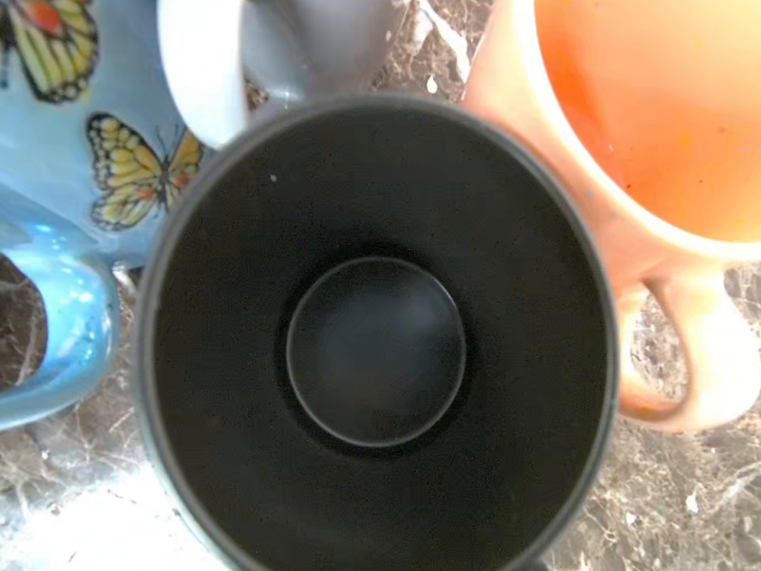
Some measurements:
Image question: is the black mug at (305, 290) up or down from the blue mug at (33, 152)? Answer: Down
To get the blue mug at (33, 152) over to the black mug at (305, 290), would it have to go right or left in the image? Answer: Right
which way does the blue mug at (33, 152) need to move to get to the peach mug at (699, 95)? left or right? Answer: Right
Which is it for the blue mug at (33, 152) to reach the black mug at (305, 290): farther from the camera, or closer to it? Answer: Farther
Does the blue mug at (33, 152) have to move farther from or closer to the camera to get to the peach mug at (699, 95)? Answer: Farther
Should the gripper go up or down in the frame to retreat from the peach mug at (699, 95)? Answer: Down
